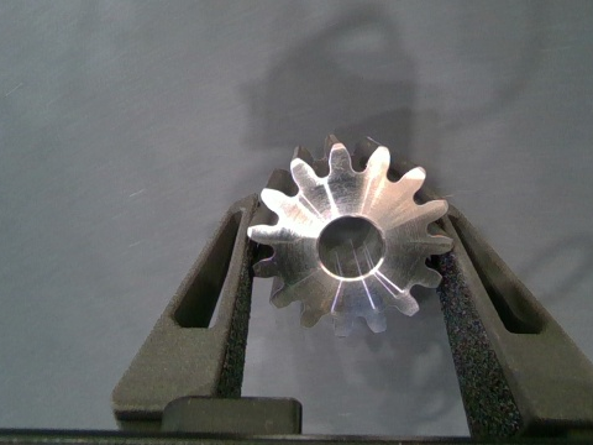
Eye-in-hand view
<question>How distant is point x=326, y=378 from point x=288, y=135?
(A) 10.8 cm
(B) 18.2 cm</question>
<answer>(A) 10.8 cm</answer>
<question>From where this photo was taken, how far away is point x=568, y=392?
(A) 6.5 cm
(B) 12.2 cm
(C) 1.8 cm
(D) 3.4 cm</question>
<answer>(A) 6.5 cm</answer>
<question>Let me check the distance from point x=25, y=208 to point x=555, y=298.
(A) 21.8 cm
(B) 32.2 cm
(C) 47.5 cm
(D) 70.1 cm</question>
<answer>(A) 21.8 cm</answer>
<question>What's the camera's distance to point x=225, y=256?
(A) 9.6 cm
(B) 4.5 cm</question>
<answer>(A) 9.6 cm</answer>
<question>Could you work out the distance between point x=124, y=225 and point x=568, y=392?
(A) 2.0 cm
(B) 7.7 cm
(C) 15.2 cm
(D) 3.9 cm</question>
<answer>(C) 15.2 cm</answer>
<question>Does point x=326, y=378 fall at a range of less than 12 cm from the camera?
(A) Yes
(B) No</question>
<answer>(B) No</answer>
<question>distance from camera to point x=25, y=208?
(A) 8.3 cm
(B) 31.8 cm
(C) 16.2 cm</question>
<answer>(C) 16.2 cm</answer>
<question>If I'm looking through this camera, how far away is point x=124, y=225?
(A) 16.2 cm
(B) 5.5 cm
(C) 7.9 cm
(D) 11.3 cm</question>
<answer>(A) 16.2 cm</answer>
